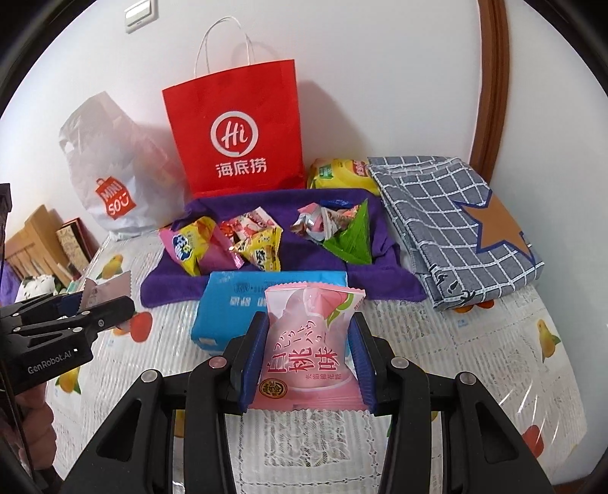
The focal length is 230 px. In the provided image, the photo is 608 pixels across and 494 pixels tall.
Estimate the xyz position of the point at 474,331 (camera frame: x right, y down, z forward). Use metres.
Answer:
(0.211, 0.093, 0.232)

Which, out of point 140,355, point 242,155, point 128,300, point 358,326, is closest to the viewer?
point 358,326

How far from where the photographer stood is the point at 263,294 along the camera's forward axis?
224 mm

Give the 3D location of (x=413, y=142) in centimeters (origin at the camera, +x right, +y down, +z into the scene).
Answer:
(24.8, -27.6, 46.5)

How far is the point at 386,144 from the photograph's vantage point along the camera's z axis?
1.547 ft

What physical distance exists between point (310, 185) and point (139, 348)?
1.306 feet

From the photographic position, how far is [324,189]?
413mm

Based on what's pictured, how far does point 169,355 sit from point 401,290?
0.302 meters

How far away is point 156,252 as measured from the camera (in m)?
0.374

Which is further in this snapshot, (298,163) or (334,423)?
(298,163)

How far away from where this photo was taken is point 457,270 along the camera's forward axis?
0.860 ft

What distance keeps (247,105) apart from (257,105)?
1.6 cm

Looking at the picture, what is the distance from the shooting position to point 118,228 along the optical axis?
0.385 metres

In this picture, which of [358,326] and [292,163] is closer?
[358,326]

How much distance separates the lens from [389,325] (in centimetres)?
25.7

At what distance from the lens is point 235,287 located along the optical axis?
23.3 centimetres

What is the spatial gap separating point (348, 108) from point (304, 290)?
0.452 meters

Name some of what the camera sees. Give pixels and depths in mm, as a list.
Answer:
- desk [475, 361]: 206 mm
- pale pink peach-print packet [310, 342]: 95 mm
